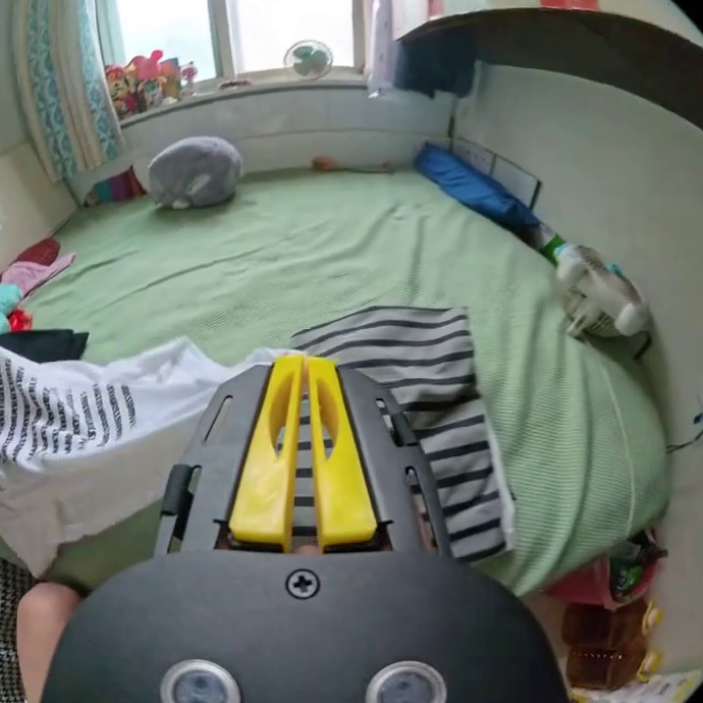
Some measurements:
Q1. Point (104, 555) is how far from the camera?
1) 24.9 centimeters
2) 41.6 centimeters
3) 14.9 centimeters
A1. 1) 24.9 centimeters

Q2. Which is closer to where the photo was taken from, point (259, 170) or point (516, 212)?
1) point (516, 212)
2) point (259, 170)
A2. 1) point (516, 212)

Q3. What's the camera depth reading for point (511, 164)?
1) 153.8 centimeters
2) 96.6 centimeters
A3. 2) 96.6 centimeters

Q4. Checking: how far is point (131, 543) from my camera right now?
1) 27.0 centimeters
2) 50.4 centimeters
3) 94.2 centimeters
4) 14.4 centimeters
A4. 1) 27.0 centimeters

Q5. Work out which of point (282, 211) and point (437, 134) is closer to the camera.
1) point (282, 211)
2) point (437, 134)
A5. 1) point (282, 211)

